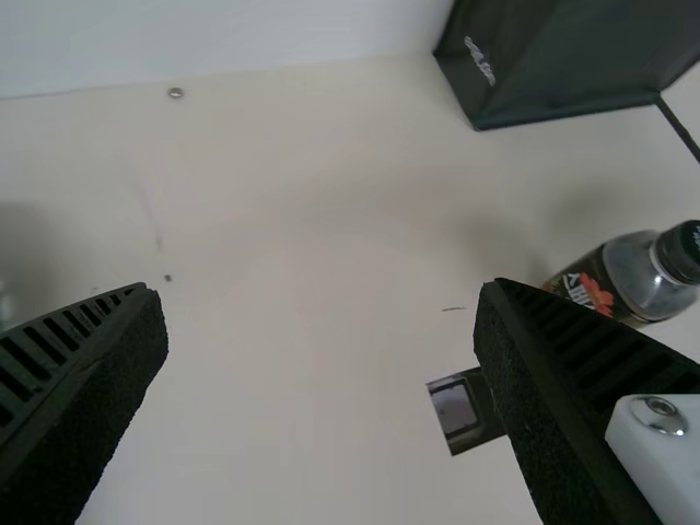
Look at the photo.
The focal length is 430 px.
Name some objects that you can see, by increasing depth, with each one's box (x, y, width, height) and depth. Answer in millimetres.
1. plastic bottle: [544, 220, 156, 106]; 290 mm
2. small black device: [428, 368, 77, 88]; 367 mm
3. black bag: [434, 0, 266, 129]; 422 mm

